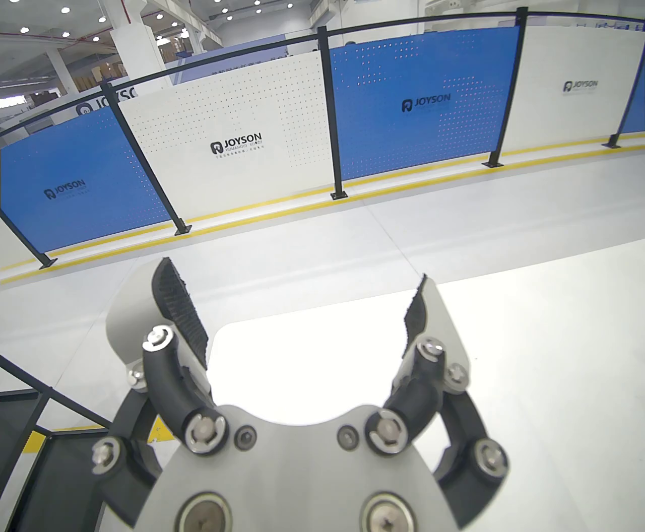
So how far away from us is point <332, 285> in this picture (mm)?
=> 1361 mm
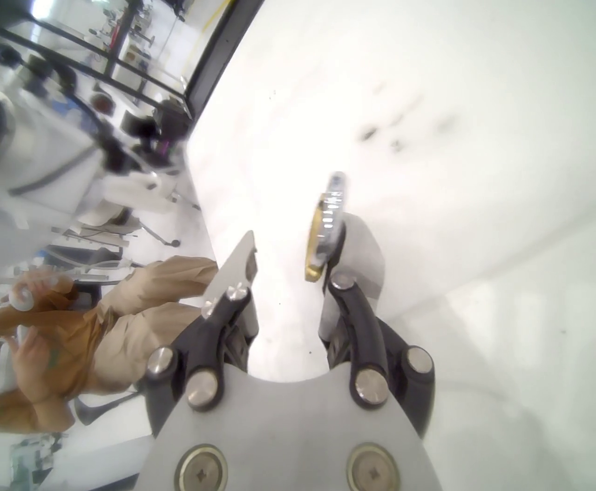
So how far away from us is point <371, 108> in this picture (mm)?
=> 161 mm
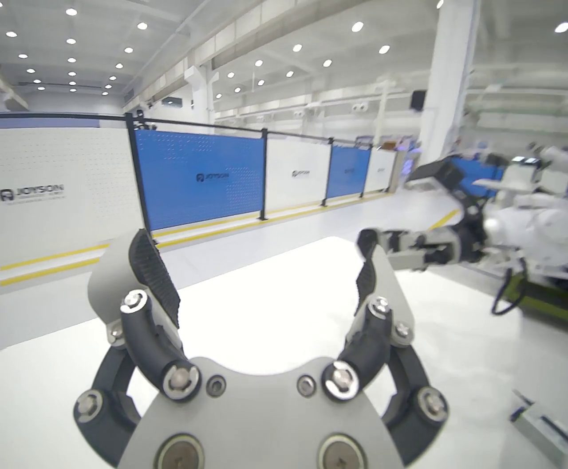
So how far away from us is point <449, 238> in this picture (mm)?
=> 271 mm
